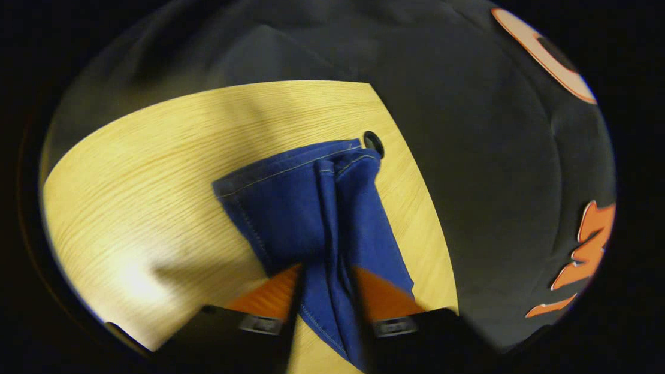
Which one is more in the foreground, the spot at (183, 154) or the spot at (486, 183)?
the spot at (183, 154)

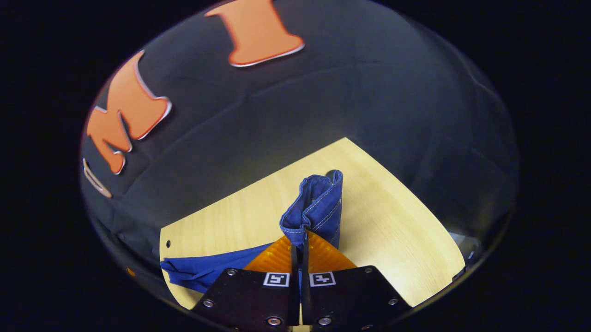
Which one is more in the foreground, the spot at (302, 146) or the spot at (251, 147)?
the spot at (251, 147)

